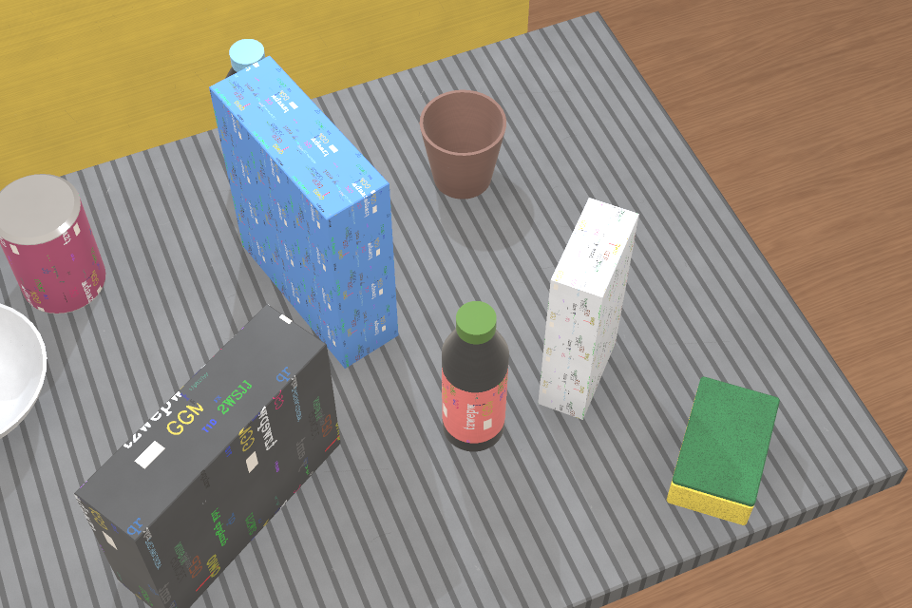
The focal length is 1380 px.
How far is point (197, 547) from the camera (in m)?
1.01
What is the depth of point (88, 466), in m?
1.13
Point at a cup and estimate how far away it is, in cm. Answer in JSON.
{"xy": [463, 133], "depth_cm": 129.2}
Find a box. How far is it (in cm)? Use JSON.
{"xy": [309, 209], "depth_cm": 102.9}
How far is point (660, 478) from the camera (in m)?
1.12
